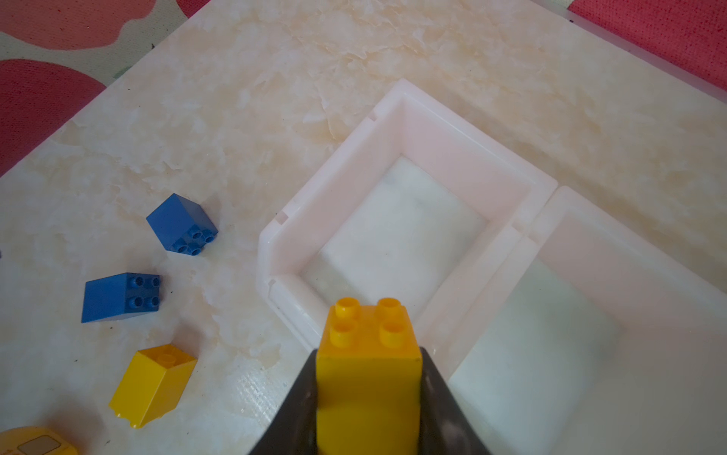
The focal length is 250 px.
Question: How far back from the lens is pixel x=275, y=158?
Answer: around 26.7 cm

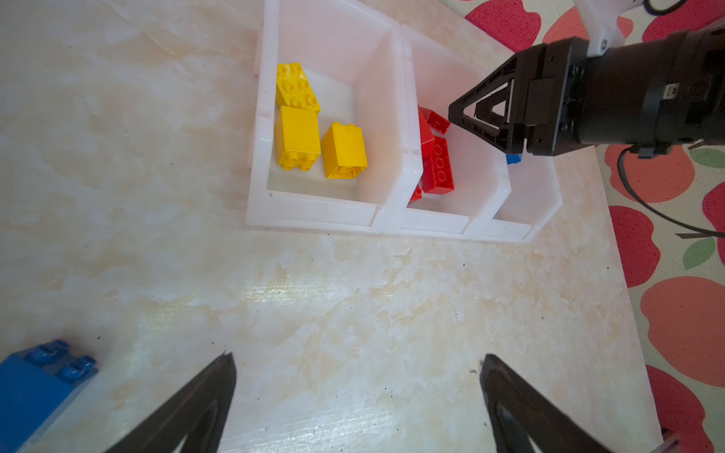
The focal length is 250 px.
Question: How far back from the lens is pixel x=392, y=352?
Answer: around 25.4 cm

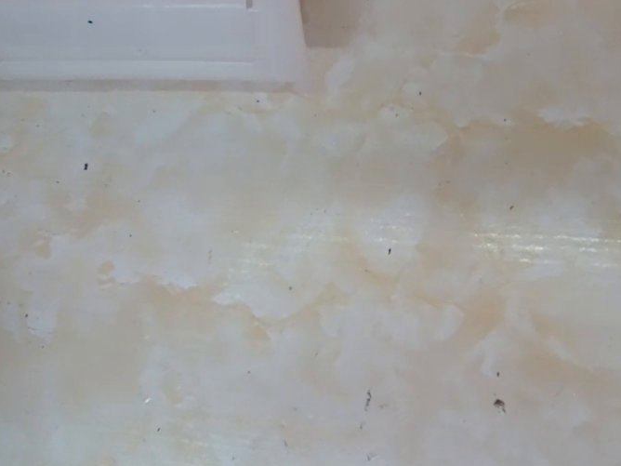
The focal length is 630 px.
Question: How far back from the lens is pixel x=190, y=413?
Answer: around 23.7 cm

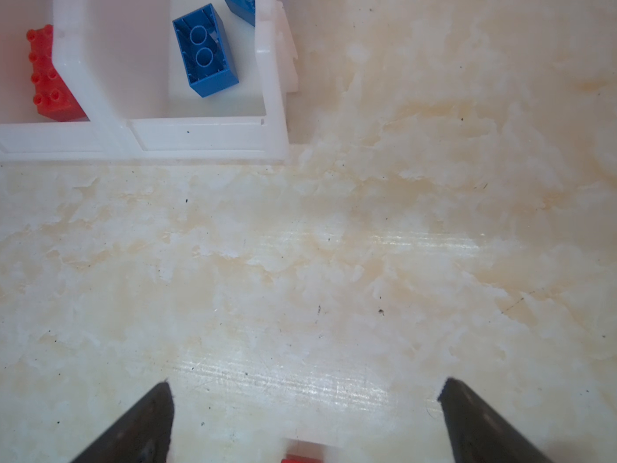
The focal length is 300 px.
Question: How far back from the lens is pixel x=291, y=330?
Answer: around 22.6 cm

